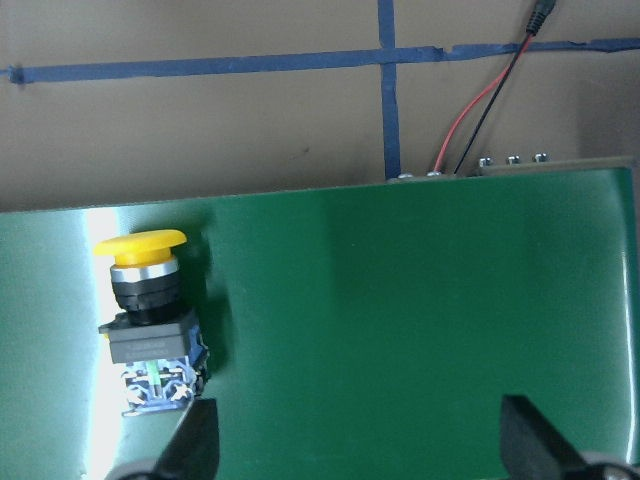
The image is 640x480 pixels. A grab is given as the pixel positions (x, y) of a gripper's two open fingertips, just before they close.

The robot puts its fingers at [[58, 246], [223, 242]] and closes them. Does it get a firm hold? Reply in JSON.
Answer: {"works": true}

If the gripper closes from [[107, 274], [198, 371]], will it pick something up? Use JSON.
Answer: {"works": false, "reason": "too_narrow"}

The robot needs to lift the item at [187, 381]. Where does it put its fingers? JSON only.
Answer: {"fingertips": [[87, 331], [218, 313]]}

